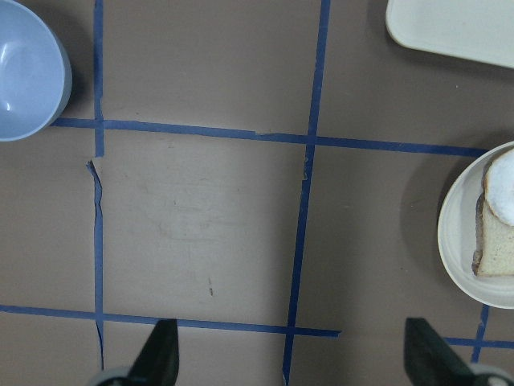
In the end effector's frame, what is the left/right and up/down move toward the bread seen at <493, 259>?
Aligning the claw with the bread seen at <493, 259> in the tool frame takes 25.8 cm right and 4.8 cm down.
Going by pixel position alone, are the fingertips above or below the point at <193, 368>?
The fingertips appear above the point at <193, 368> in the camera image.
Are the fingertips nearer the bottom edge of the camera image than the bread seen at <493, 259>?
Yes.
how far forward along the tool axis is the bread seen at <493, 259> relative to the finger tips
Along the tool axis, the bread seen at <493, 259> sits beyond the tool tip by 27.0 cm.
